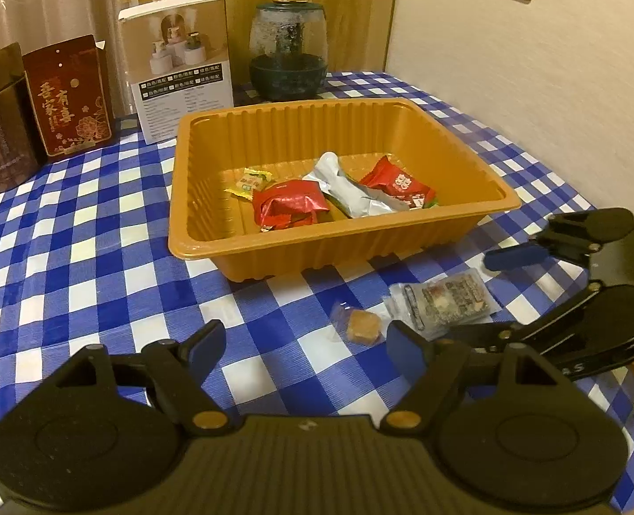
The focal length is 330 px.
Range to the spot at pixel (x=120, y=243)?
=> 26.5 cm
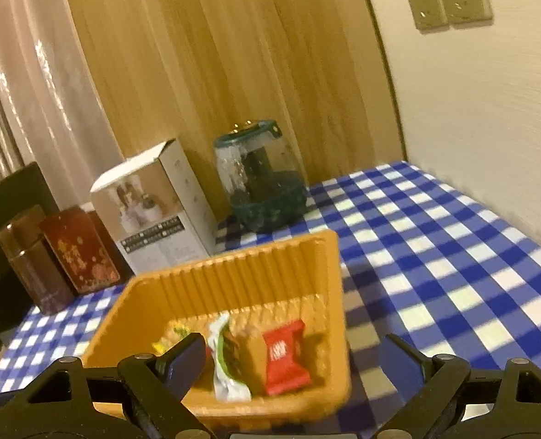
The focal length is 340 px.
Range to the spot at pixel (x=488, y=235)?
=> 35.4 cm
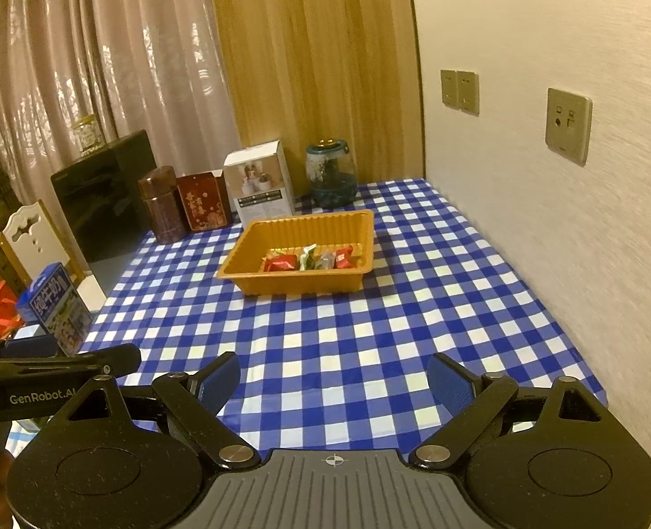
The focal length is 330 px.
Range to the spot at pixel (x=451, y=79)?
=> 62.5 cm
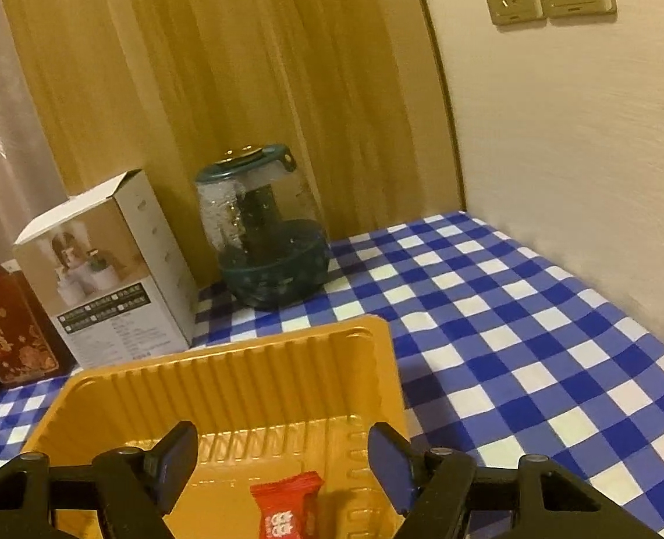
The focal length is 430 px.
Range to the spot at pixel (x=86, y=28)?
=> 40.6 cm
